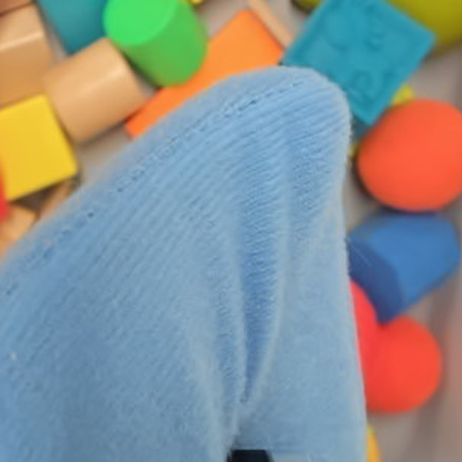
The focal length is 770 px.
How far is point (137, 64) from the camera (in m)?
0.41
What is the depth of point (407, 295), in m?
0.42
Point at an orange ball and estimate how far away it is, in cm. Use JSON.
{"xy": [420, 153], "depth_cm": 39.7}
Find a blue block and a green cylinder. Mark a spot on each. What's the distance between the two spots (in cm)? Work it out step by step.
Blue block: pixel (356, 38), depth ~ 37.2 cm
Green cylinder: pixel (153, 25), depth ~ 38.9 cm
Offset in the image plane ~ 9.8 cm
Depth offset = 38.9 - 37.2 = 1.7 cm
Distance = sqrt(offset in the image plane**2 + depth offset**2) = sqrt(9.8**2 + 1.7**2) = 9.9 cm
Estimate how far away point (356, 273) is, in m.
0.43
